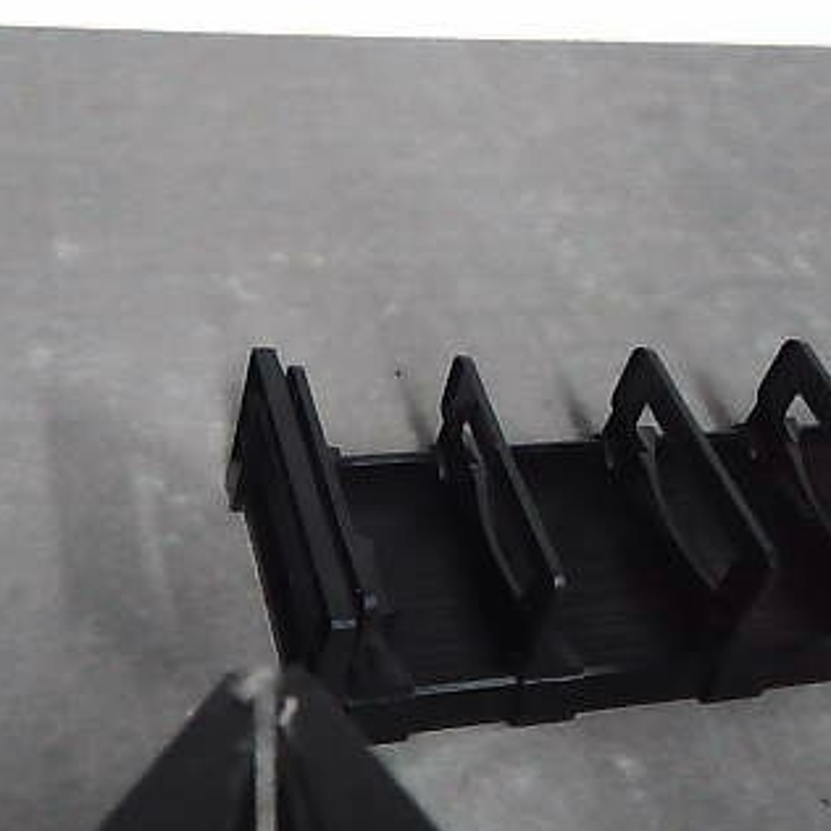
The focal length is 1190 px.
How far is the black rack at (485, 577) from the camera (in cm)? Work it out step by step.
Real span: about 12.7 cm
Edge pixels: (657, 356), (666, 698)
Apparent span = sqrt((666 - 657)^2 + (698 - 356)^2) = 342 px
Distance = focal length * real span / apparent span = 1190 * 12.7 / 342 = 44.2 cm
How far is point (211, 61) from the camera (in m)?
0.707
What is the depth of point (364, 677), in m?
0.399
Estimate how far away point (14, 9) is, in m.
0.703
